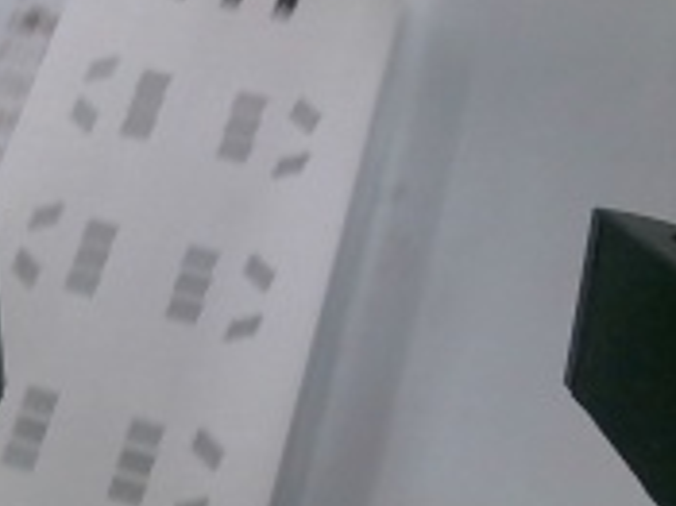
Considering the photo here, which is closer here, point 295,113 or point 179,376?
point 179,376

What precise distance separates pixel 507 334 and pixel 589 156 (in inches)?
2.22

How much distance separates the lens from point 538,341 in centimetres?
22.4

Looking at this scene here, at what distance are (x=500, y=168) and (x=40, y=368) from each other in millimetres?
134

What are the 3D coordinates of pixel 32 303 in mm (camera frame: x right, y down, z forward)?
(-71, 12, 188)

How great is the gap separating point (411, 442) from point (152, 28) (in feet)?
0.407

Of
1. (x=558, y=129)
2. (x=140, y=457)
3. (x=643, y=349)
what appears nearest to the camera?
(x=643, y=349)

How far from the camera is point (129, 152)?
20.2 cm

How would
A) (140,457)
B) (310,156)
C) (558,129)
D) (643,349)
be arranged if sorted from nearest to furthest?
(643,349) < (140,457) < (310,156) < (558,129)

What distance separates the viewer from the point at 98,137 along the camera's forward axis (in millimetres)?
202

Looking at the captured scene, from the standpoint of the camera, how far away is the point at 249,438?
0.598 feet

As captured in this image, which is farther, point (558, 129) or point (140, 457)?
point (558, 129)

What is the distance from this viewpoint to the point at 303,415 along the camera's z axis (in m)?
0.213

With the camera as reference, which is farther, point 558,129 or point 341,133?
point 558,129

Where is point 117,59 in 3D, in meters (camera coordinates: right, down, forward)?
(-0.057, -0.050, 0.210)

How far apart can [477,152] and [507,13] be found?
4.6 cm

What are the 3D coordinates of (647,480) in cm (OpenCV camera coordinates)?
(3.5, 2.6, 10.2)

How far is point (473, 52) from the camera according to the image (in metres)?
0.250

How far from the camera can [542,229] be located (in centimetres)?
23.4

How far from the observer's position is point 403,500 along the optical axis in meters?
0.208

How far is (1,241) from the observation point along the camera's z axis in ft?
0.629

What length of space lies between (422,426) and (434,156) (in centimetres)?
7.4

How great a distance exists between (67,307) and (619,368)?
0.407ft
